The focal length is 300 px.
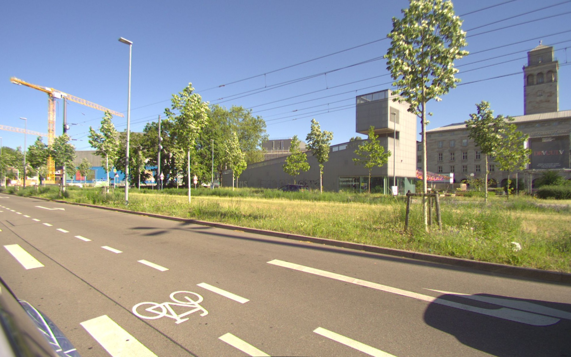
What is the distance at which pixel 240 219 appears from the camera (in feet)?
32.5

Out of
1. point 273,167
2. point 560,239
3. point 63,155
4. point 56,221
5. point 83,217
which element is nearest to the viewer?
point 560,239

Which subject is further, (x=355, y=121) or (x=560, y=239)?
(x=355, y=121)

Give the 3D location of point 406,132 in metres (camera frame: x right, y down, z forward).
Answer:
(17.88, -6.19, 42.13)

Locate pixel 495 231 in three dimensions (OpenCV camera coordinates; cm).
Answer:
(458, 113, 634)

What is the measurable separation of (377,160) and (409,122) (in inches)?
355

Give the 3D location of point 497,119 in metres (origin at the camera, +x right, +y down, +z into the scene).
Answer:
(10.94, -2.87, 14.97)

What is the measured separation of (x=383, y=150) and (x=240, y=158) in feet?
53.7

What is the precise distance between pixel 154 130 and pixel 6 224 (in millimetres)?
64033

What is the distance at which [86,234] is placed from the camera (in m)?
8.55

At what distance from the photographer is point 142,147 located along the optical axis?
68.7 meters

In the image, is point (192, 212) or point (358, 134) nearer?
point (192, 212)

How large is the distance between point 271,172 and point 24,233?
44514 mm

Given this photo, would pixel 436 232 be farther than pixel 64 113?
No

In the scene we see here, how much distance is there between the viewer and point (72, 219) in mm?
12315

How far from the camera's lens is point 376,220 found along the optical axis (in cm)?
953

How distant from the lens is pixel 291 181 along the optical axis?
4958 centimetres

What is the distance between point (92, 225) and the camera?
10.4 meters

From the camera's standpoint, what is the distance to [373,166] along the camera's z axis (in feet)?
128

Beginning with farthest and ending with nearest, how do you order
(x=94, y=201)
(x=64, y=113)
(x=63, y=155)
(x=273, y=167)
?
1. (x=273, y=167)
2. (x=64, y=113)
3. (x=63, y=155)
4. (x=94, y=201)

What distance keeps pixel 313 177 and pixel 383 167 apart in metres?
11.3

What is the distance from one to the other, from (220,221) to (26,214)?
434 inches

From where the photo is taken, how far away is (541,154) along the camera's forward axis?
39872mm
